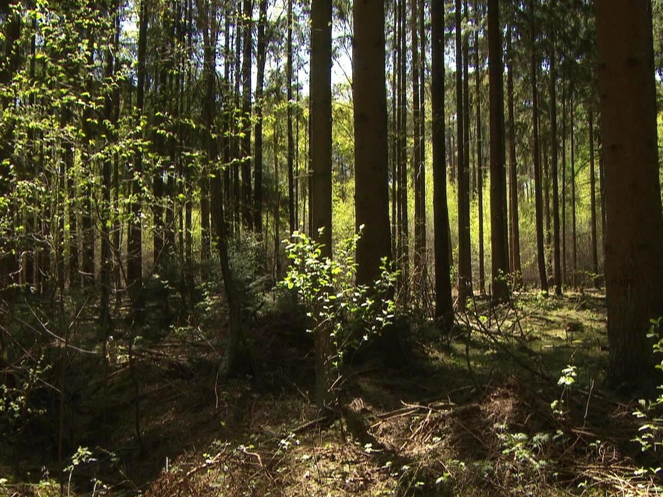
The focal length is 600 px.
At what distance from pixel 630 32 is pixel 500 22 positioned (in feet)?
39.6

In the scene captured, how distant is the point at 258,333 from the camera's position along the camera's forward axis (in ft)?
30.3

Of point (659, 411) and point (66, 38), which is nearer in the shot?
point (659, 411)

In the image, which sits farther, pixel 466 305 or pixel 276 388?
pixel 466 305

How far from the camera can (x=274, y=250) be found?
15672mm

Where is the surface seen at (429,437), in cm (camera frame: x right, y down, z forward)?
(84, 159, 505)

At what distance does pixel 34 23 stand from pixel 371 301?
8.45 m

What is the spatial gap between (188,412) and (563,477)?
4786 millimetres

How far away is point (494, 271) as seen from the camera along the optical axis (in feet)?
43.6

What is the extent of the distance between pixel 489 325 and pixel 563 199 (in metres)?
18.1

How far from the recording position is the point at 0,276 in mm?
8285

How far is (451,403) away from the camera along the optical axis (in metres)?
5.58

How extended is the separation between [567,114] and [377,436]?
898 inches

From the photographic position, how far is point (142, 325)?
12.0 metres

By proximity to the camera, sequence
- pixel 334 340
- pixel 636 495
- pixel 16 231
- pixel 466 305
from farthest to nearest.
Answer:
pixel 466 305 → pixel 16 231 → pixel 334 340 → pixel 636 495

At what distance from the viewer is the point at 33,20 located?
1124cm

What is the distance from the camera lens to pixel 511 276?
1246 centimetres

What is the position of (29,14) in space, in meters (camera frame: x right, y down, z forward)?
(-3.53, -2.79, 7.58)

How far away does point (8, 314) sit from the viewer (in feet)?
22.2

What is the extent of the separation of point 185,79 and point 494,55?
6.22 meters

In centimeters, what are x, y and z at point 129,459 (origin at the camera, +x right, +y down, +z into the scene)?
(-208, 221, 670)

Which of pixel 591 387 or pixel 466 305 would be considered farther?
pixel 466 305

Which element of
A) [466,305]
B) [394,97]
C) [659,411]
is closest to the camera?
[659,411]
